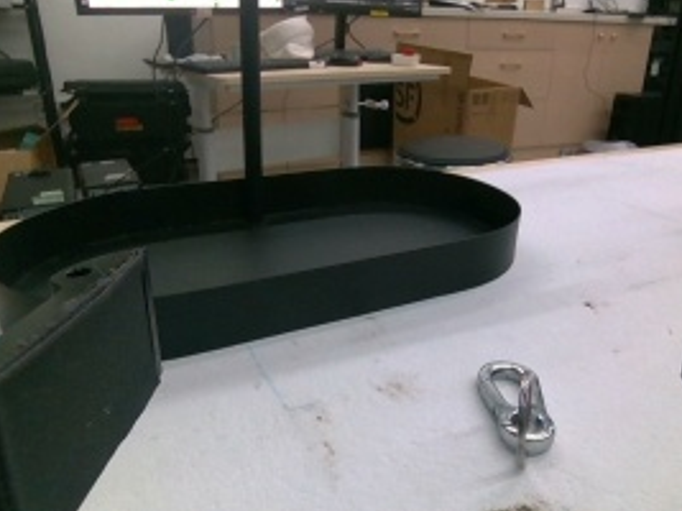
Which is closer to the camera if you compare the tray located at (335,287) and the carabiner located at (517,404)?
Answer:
the carabiner
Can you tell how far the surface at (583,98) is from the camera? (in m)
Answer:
3.184 m
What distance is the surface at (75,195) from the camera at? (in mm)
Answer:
1415 mm
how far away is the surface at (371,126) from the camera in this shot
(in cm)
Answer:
273.7 cm
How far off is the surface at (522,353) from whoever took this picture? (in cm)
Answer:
24.1 cm
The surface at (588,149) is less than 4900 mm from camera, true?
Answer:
yes
